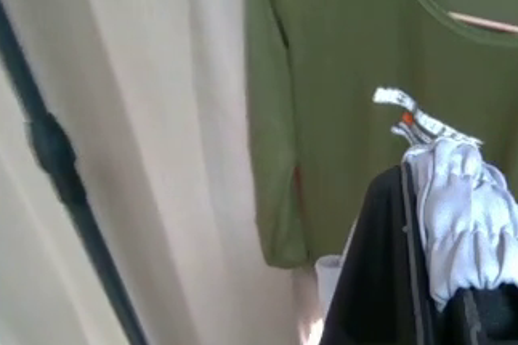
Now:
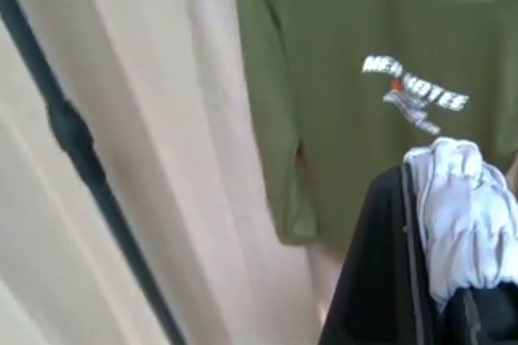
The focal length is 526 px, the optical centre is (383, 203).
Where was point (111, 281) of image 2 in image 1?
[81, 291]
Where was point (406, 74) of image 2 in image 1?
[418, 111]
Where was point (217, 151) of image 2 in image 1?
[207, 165]
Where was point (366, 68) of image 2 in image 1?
[377, 98]
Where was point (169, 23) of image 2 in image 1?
[168, 29]
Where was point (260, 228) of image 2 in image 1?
[246, 246]
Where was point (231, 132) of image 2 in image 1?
[225, 147]
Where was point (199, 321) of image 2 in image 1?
[172, 335]
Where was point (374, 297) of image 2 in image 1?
on the gripper
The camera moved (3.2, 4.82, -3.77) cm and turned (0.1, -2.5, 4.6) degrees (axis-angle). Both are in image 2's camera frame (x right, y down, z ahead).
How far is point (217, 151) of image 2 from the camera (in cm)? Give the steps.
Same point in image 1: (207, 165)
Lens distortion: small
Without the rotation = (207, 165) rotated by (-0.1, 2.5, -4.6) degrees = (230, 180)
Parallax in y = 180 - 151 = 29 px
Pixels from centre = 180 - 203 = -23 px
Depth = (focal length * move down - pixels from centre * move ahead) / parallax = (526 * 4.82 - (-23) * (-3.77)) / 29 = (2535.32 - 86.71) / 29 = 2448.61 / 29 = 84.4 cm
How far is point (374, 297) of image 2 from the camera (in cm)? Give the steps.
Same point in image 1: it moves with the camera, so can't triangulate
Depth by eye: about 9.1 cm
